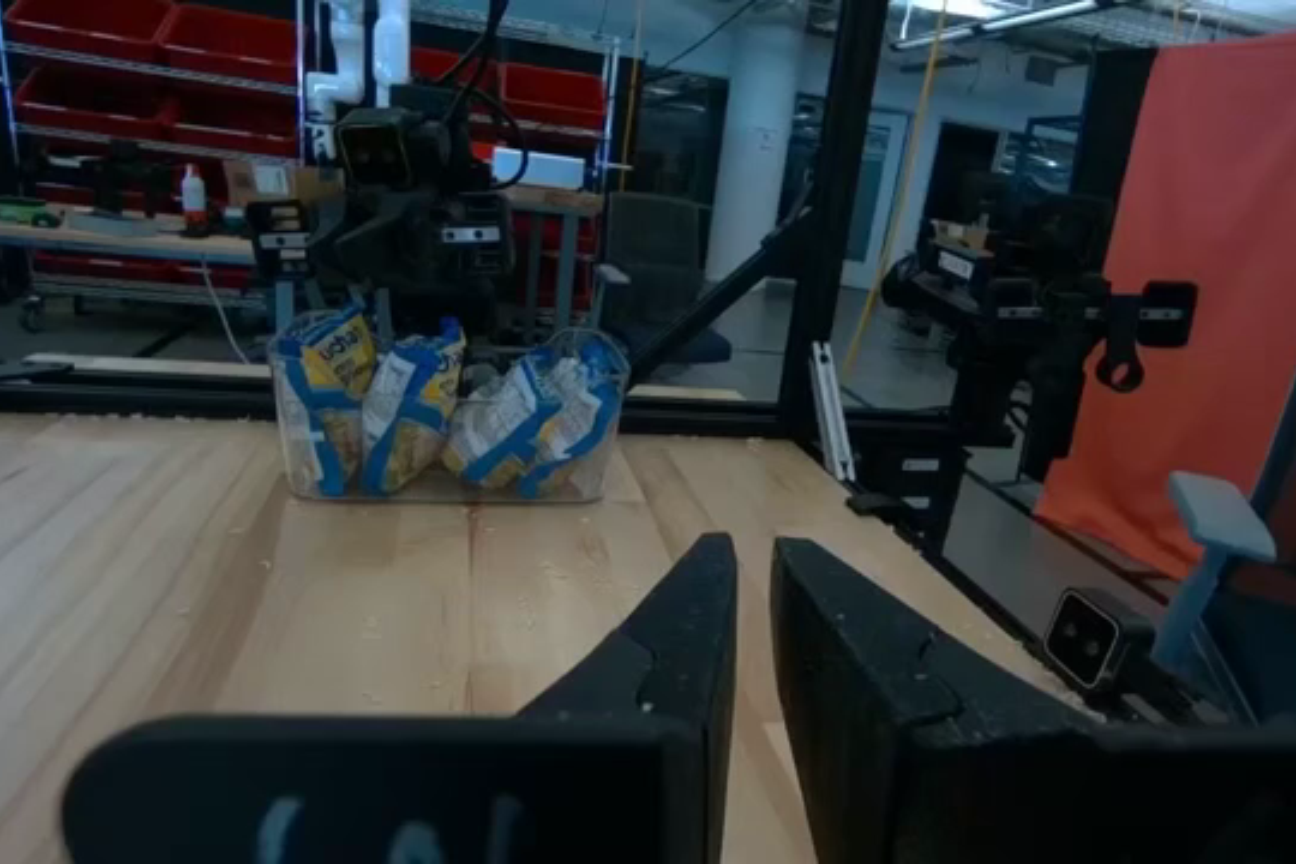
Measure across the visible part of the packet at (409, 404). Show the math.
Actual size ~ 5.6 cm
Opposite edges: (370, 393), (450, 417)
Apparent size = sqrt((450 - 370)**2 + (417 - 393)**2) = 84 px
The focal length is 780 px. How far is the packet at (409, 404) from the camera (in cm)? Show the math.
Distance from the camera = focal length * actual size / apparent size = 780 * 5.6 / 84 = 52.0 cm
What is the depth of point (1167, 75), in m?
2.374
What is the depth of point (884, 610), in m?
0.080
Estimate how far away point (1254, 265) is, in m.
2.182
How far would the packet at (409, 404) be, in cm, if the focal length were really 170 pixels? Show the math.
Distance from the camera = focal length * actual size / apparent size = 170 * 5.6 / 84 = 11.3 cm
